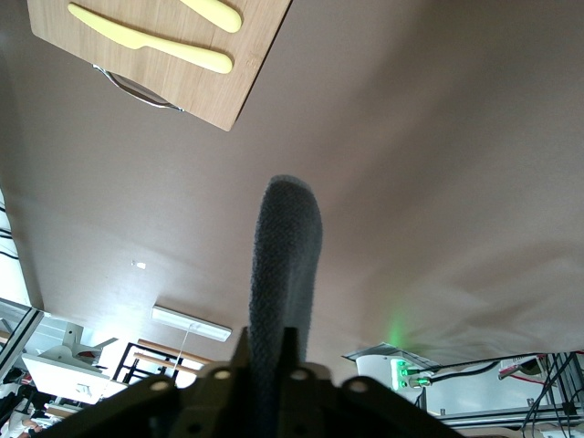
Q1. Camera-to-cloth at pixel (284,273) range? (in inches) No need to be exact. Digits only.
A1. 5

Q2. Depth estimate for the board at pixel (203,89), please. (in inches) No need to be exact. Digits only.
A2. 16

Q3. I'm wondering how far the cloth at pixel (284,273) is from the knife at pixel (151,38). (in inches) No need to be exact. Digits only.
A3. 14

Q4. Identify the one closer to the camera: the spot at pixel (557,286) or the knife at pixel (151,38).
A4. knife at pixel (151,38)

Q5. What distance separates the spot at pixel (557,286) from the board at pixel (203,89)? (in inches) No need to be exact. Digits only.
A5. 26

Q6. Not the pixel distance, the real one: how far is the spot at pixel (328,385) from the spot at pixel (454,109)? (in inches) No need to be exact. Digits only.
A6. 14

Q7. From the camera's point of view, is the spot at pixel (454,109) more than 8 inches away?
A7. yes

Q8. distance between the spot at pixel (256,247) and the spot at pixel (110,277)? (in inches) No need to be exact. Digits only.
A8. 36

